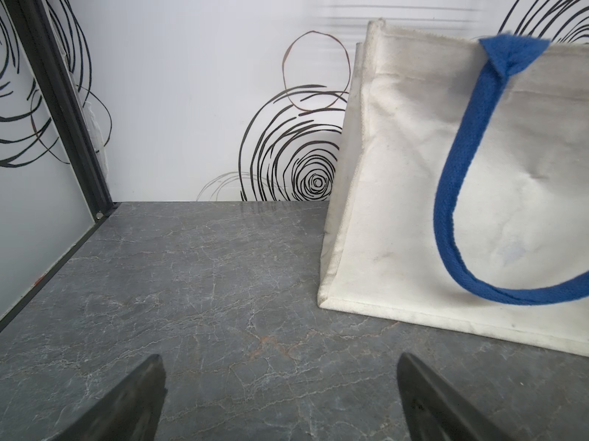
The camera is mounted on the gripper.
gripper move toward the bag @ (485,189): Right by 6.6 inches, then up by 0.8 inches, then forward by 5.1 inches
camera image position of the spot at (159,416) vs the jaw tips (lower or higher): Lower
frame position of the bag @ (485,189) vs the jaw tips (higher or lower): Higher
